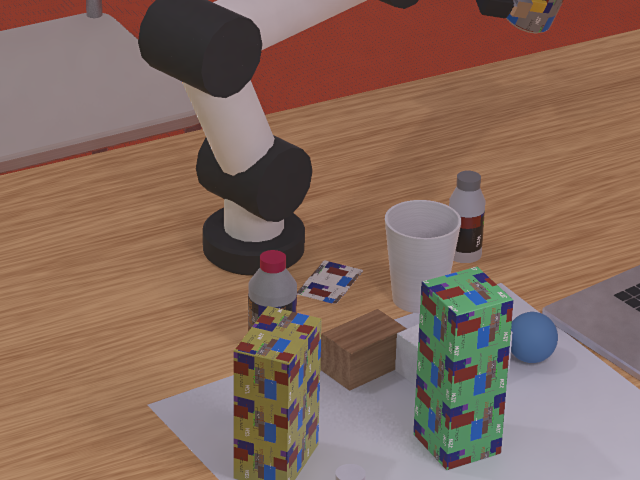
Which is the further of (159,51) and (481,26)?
(481,26)

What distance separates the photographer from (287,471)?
7.452 feet

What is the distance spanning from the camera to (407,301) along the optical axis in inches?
101.63

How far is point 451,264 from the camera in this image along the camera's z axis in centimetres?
257.2

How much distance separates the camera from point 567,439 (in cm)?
237.7

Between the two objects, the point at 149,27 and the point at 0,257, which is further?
the point at 0,257

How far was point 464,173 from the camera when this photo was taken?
265.5 centimetres

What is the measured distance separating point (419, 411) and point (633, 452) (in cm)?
24.1

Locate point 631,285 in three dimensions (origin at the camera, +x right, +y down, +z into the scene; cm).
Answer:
(38.2, 5.6, 262.9)

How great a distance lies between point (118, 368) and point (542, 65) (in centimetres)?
97.6

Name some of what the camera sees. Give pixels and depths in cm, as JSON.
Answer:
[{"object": "box", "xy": [276, 396], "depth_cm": 222.5}]

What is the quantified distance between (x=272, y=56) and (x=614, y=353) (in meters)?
2.233

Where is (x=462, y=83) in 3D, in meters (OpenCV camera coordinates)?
(0.207, -0.227, 3.109)

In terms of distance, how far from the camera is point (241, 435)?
2270mm

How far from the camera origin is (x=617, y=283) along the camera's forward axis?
2.632 meters

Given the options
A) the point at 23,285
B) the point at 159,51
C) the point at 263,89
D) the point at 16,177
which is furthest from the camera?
the point at 263,89

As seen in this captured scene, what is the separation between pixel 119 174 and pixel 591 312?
682mm

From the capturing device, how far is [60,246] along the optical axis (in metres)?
2.702
